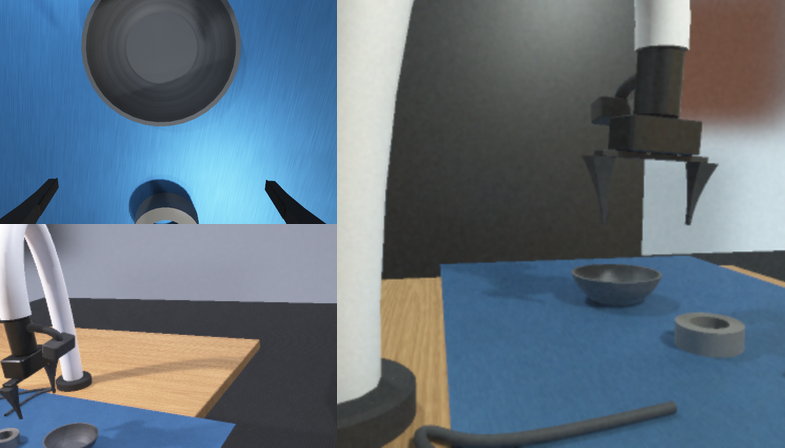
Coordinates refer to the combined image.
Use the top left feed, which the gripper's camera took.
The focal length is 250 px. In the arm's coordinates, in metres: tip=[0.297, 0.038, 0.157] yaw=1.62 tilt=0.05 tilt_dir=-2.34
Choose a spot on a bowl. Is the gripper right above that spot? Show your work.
Bowl: pixel (161, 45)
Where the gripper would land: (165, 118)
Gap right in the picture ≈ -0.003 m
Gap up in the picture ≈ 0.057 m
Picture right, in the arm's axes = (cos(yaw), sin(yaw)) = (cos(1.62), sin(1.62)) = (-0.049, 0.999)
Picture up, in the arm's axes = (-sin(yaw), cos(yaw)) = (-0.999, -0.049)
Move = gap right × picture right + gap up × picture up = -0.003 × (-0.049, 0.999) + 0.057 × (-0.999, -0.049) = (-0.057, -0.006) m
New position = tip + move = (0.297, 0.038) + (-0.057, -0.006) = (0.240, 0.032) m
Distance to move = √((-0.057)² + (-0.006)²) = 0.057 m
Lined up (within 0.02 m)? 0.057 ≥ 0.02, so no
